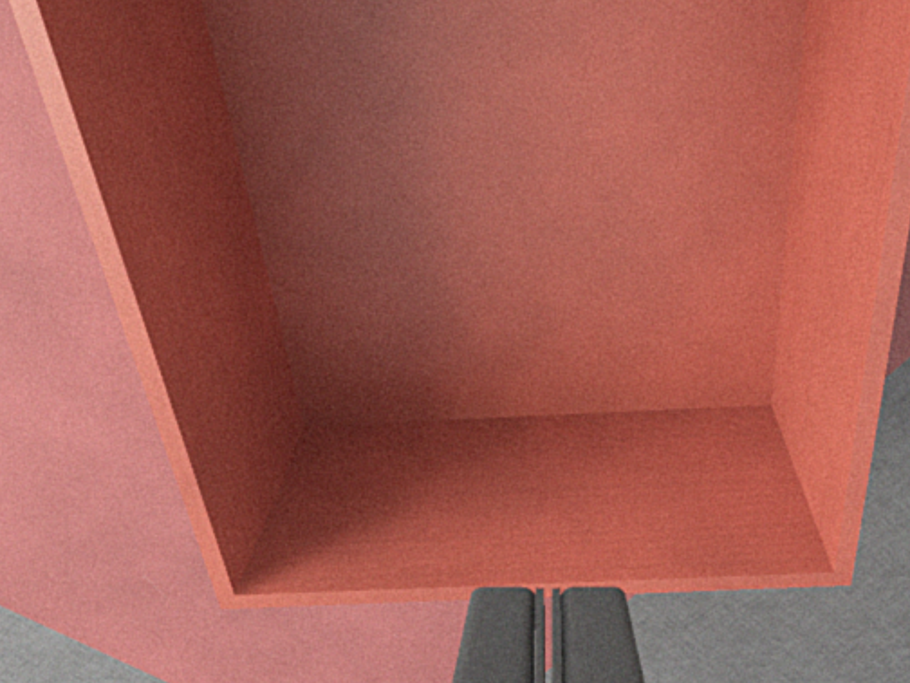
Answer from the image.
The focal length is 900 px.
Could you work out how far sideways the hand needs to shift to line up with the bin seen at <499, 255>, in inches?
Left: 0.6 inches
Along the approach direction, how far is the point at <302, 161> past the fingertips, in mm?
Approximately 195 millimeters
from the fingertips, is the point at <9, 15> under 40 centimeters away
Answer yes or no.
Yes
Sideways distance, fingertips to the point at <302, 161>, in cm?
Left: 7.3 centimeters
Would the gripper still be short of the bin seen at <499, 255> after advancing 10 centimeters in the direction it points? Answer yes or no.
Yes
